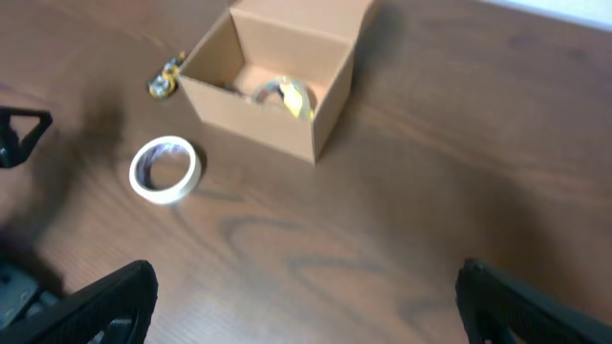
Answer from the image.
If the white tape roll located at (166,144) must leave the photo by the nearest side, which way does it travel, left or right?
Left.
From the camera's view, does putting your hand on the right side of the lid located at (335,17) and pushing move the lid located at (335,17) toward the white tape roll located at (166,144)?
Yes.
